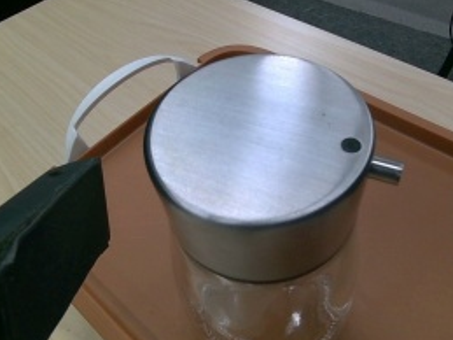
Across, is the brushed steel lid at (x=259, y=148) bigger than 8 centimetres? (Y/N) N
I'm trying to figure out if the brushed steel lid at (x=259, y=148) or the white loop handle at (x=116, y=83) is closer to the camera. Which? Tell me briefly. Should be the brushed steel lid.
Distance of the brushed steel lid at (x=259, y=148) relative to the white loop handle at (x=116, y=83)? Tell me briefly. They're about 15.6 centimetres apart.
